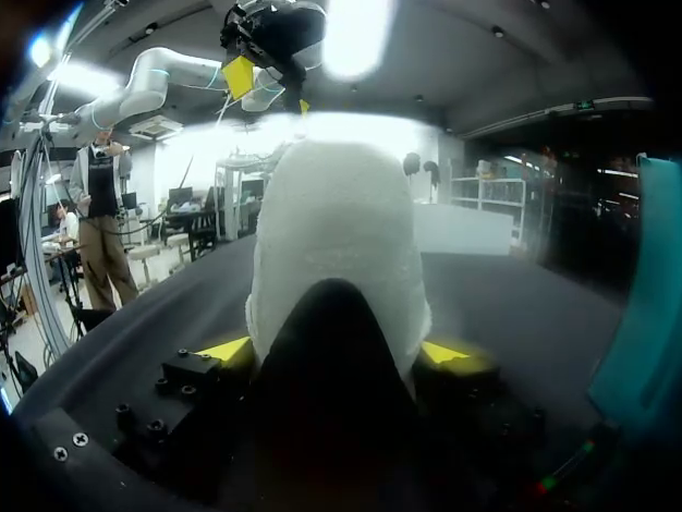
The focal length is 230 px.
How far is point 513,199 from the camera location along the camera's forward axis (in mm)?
2748

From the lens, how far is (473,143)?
4288 millimetres

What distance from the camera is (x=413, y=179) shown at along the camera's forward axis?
462.0cm

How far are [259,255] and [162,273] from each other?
296.8 centimetres

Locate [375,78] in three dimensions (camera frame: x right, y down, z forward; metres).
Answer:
(0.645, -3.213, 3.234)

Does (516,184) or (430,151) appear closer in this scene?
(516,184)

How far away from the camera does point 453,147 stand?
4.48 metres

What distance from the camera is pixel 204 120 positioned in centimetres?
369.8

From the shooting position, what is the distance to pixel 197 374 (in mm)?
59

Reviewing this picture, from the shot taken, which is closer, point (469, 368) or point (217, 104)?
point (469, 368)

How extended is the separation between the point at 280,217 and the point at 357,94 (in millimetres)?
5041

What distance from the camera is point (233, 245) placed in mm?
450

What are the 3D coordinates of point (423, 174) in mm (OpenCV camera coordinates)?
(1805, -1781, 4602)

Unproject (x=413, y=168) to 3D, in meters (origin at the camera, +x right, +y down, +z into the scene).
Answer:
(1.530, -1.849, 4.437)

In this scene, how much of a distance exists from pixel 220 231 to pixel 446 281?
2248 mm

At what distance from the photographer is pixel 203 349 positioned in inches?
5.11

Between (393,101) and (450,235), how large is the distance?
16.670ft

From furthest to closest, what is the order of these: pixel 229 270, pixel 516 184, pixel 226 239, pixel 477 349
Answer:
pixel 516 184, pixel 226 239, pixel 229 270, pixel 477 349

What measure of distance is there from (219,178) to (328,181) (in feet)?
7.29

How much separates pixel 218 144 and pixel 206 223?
2.60 meters

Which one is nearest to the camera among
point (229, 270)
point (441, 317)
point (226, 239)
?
point (441, 317)

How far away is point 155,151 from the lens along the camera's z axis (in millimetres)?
3644

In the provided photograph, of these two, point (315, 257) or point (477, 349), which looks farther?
point (477, 349)
